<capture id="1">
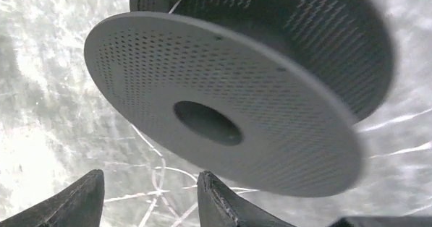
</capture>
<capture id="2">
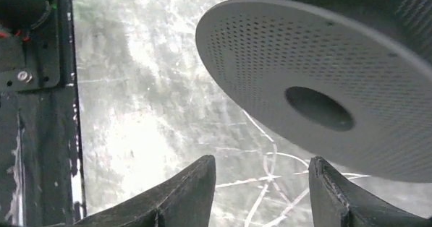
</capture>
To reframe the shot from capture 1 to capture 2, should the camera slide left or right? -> left
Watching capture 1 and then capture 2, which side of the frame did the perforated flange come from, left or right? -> left
